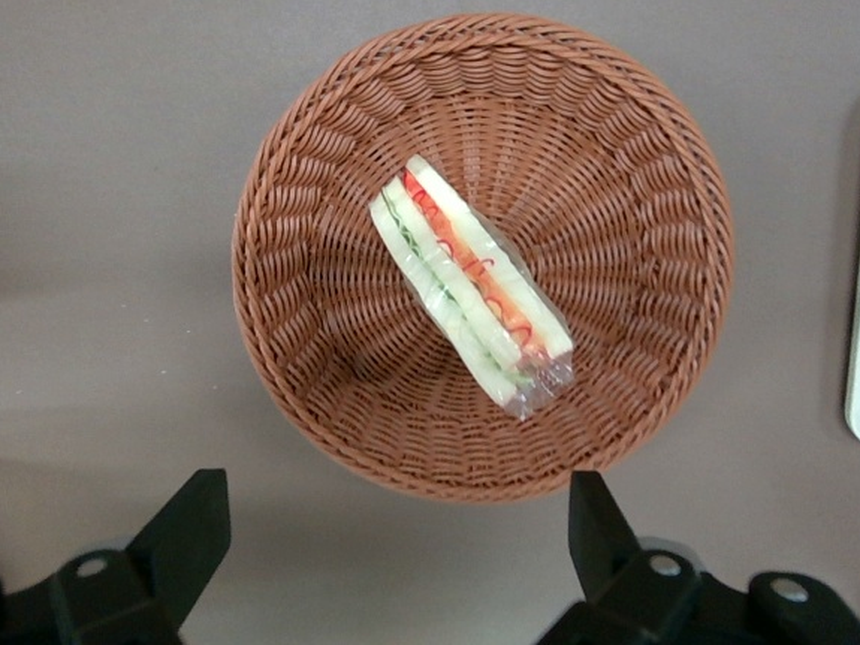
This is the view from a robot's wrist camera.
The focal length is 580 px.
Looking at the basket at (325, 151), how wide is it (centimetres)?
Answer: Something like 28.7 cm.
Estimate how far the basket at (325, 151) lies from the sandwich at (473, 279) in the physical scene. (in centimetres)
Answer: Best guess: 12.1 cm.
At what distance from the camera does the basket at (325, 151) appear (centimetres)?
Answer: 33.8 cm from the camera.
